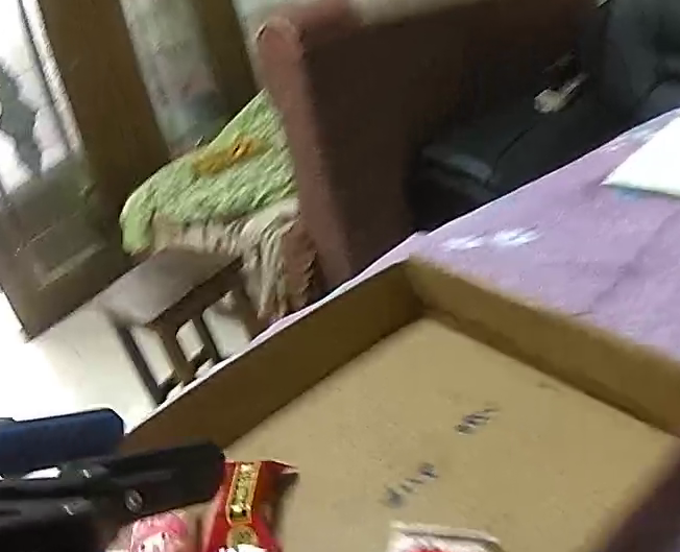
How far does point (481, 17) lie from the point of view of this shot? 144.6 cm
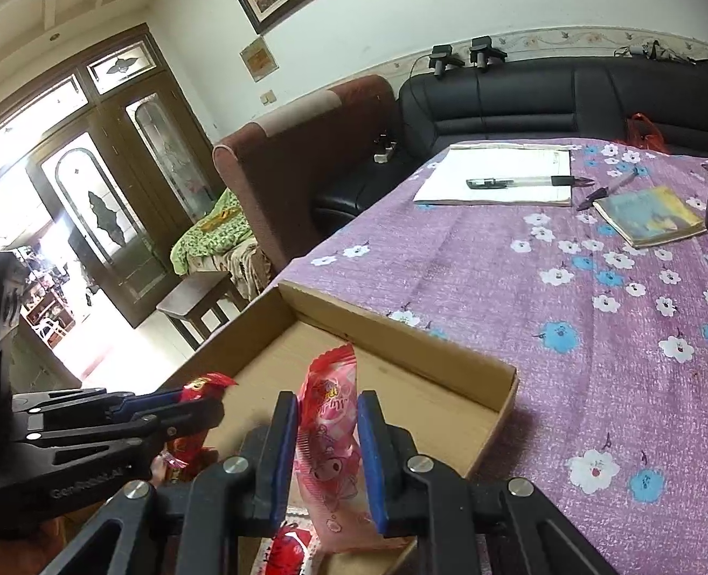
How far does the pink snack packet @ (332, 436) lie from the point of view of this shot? 11.1 cm
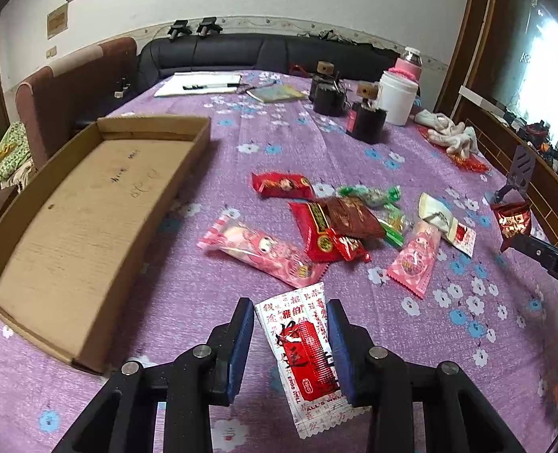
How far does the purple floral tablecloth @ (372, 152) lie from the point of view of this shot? 33.8 cm
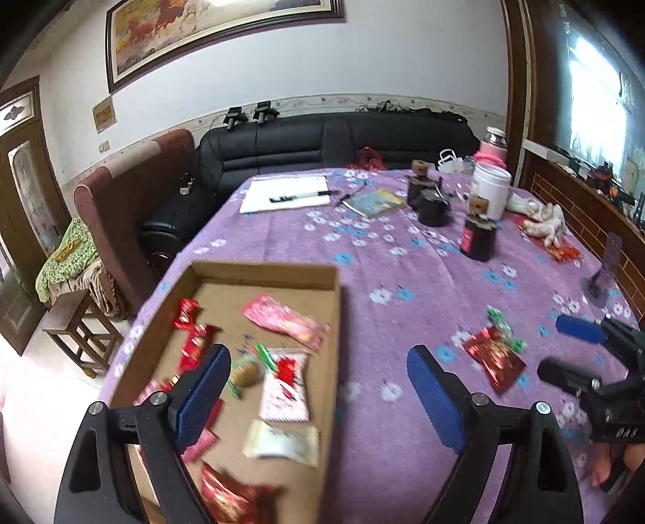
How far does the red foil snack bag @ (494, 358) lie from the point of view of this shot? 19.5 cm
